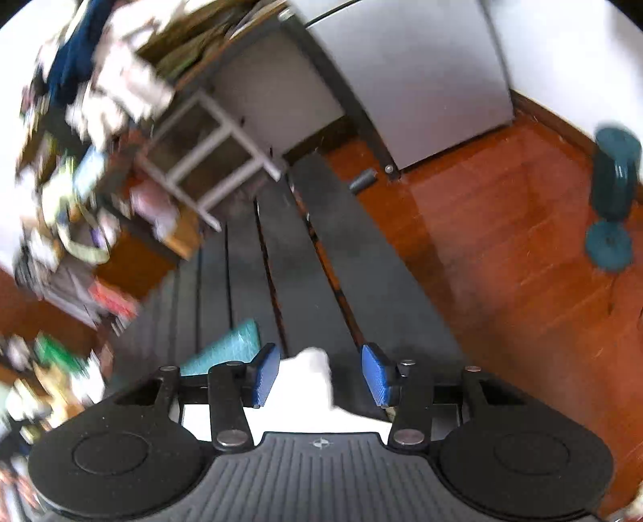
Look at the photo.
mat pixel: [229, 349]
